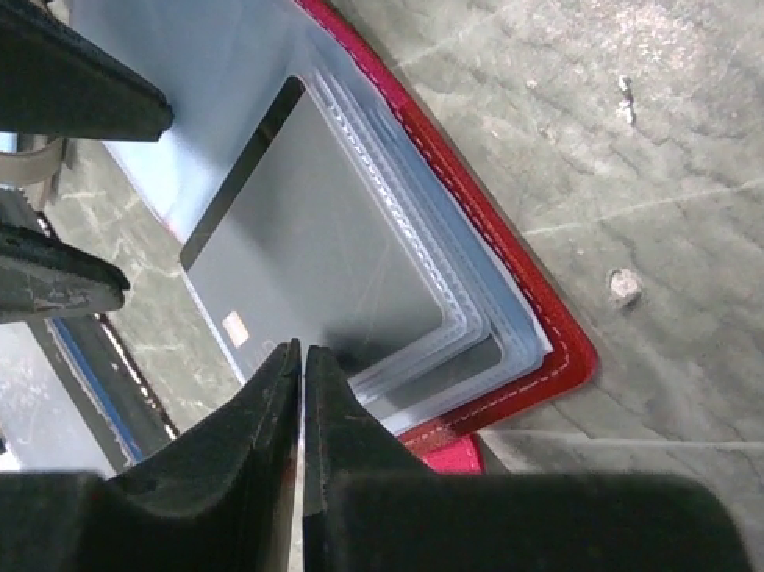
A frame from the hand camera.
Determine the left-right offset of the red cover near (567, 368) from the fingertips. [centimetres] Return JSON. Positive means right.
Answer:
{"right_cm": 4.7}
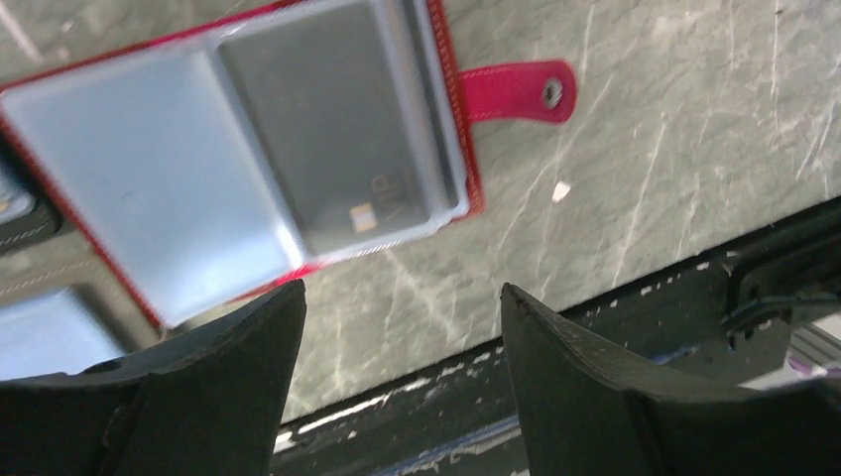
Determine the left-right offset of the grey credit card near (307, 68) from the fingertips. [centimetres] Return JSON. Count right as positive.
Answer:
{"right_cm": -3.3}
